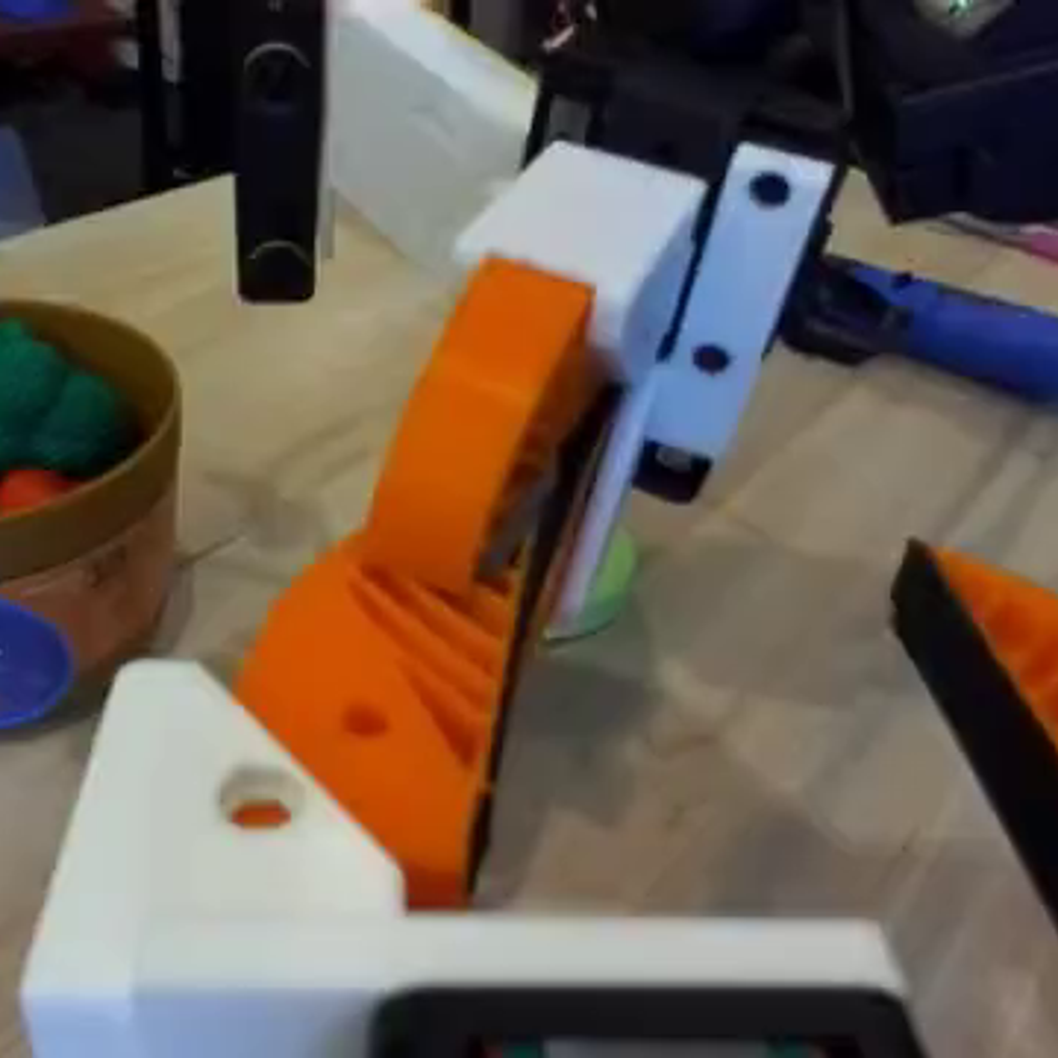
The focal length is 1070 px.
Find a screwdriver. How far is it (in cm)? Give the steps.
Location: (1006, 339)
Edges: (962, 375), (981, 298)
Apparent size = √((981 − 962)² + (375 − 298)²) = 79 px
Real size ≈ 4.4 cm
Distance = focal length × real size / apparent size = 1070 × 4.4 / 79 = 59.6 cm
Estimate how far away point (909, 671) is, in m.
0.425
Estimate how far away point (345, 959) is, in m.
0.086
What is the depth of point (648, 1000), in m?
0.080
